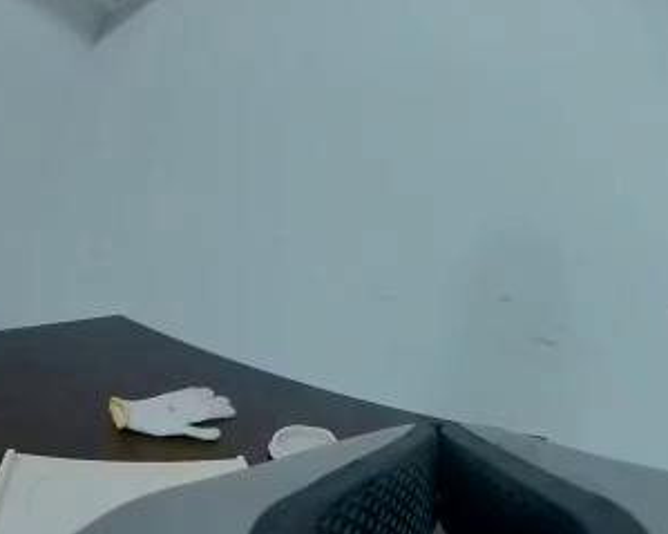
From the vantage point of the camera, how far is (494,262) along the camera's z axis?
28.62 inches

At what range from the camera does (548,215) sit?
27.38 inches

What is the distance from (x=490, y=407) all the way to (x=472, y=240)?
41.6cm

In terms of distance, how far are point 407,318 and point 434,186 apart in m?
0.33

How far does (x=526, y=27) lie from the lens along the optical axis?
0.72 meters

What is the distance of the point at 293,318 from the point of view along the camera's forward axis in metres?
0.85

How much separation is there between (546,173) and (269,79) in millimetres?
792

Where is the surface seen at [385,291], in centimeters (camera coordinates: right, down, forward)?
(11.9, 5.9, 79.3)

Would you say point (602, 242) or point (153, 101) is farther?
point (153, 101)

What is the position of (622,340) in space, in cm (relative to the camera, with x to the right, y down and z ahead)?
(71.1, 19.8, 63.6)

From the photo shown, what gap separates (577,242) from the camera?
26.57 inches

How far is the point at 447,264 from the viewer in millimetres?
756

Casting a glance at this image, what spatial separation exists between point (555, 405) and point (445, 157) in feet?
2.25

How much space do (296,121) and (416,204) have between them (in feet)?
1.28

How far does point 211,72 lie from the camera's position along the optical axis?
0.96 m

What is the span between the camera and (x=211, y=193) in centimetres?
93.2

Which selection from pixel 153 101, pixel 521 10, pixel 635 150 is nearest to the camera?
pixel 635 150

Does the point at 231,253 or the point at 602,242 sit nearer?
the point at 602,242

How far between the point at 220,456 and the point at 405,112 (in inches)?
32.23

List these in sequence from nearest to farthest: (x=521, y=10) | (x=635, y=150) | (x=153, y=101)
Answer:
(x=635, y=150) < (x=521, y=10) < (x=153, y=101)

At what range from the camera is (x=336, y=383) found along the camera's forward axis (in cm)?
81.9

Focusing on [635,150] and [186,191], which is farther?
[186,191]

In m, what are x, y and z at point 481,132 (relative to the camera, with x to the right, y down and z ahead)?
(0.350, -0.339, 0.744)
